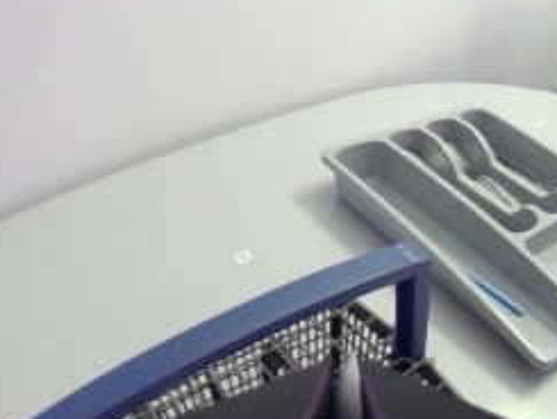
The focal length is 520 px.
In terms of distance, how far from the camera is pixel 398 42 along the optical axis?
90.2cm

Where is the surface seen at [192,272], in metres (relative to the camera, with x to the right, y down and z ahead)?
(-0.093, 0.066, 0.545)

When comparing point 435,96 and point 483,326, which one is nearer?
point 483,326

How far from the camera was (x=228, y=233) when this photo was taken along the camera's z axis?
1.947 feet

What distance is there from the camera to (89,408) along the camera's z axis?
17.7 centimetres

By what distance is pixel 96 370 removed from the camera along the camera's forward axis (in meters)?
0.446

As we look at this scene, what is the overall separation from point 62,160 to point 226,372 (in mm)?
492

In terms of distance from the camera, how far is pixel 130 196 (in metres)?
0.666

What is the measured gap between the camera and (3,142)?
608 mm

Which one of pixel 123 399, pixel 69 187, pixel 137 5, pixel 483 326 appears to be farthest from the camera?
pixel 69 187

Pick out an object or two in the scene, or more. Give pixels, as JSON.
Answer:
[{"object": "drawer organizer", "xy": [492, 208]}]

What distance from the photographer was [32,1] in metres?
0.540

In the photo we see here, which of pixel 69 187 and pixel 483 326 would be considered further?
pixel 69 187

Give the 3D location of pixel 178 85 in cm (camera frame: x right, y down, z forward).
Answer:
(-14.6, -17.7, 71.8)

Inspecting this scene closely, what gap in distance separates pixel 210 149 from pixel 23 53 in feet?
1.003

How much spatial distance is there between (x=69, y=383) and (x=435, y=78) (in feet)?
2.900

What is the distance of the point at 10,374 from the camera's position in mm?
440

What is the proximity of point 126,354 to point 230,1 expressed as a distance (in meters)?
0.492
